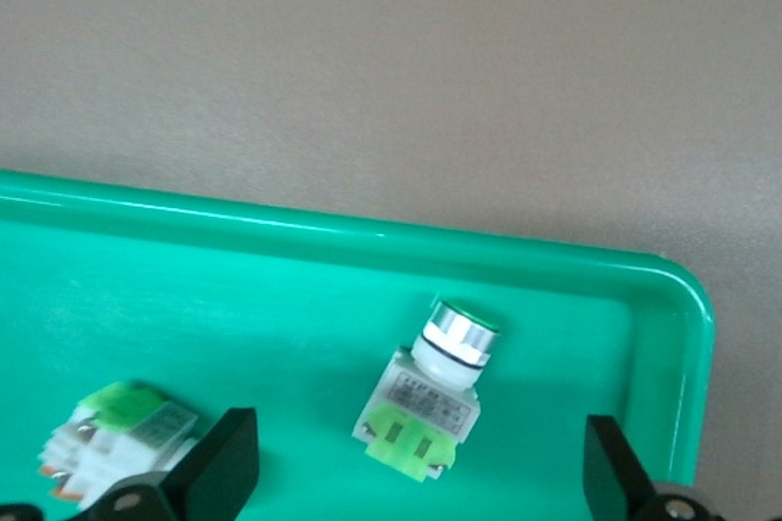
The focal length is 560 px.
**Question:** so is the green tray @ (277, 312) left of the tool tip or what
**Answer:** Yes.

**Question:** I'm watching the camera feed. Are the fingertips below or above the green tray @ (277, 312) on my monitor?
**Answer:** Below.

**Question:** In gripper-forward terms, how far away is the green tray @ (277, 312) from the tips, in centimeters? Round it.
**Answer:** 7 centimeters.

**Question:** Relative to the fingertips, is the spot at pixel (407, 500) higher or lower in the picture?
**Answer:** Lower.

